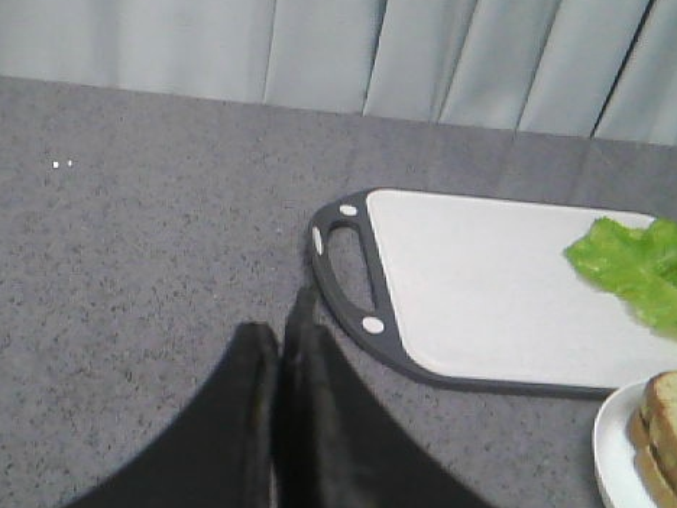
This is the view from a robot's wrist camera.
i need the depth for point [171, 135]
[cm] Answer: 68.9 cm.
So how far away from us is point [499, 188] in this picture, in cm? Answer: 71.2 cm.
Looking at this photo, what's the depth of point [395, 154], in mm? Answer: 737 mm.
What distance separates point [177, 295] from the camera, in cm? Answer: 49.3 cm.
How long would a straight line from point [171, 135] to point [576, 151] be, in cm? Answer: 45.4 cm.
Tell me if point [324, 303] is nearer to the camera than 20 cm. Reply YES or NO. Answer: NO.
